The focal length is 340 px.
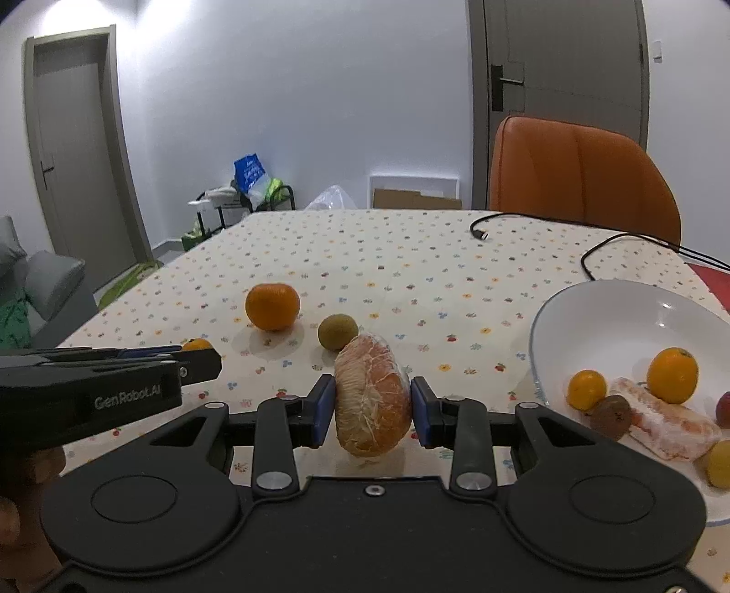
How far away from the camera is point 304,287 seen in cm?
32.3

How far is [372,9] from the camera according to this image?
47.66 inches

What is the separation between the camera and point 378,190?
1.679 m

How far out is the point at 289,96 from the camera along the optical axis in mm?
1576

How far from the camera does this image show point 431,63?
1307 mm

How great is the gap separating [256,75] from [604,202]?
185.9cm

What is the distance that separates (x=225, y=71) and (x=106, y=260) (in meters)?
1.675

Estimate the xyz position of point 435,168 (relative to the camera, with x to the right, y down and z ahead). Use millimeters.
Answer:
(296, -661, 1589)

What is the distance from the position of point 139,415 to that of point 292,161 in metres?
1.916

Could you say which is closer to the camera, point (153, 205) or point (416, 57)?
point (416, 57)

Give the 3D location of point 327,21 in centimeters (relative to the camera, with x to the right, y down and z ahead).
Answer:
(-24.4, -143.3, 129.3)

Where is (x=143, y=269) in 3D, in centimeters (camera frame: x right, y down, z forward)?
(-180.8, -24.4, 220.3)

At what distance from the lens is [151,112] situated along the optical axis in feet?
6.032

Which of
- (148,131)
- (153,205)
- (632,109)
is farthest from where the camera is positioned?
(153,205)

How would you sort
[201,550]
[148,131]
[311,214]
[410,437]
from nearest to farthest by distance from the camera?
[201,550] < [410,437] < [311,214] < [148,131]

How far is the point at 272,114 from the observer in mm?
1658

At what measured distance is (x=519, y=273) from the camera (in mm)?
321

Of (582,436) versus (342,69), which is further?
(342,69)

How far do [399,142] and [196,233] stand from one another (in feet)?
4.687

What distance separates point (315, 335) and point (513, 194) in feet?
1.334

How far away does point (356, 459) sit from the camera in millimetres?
164

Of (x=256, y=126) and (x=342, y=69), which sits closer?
(x=342, y=69)

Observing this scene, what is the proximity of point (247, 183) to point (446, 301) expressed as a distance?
174.0cm
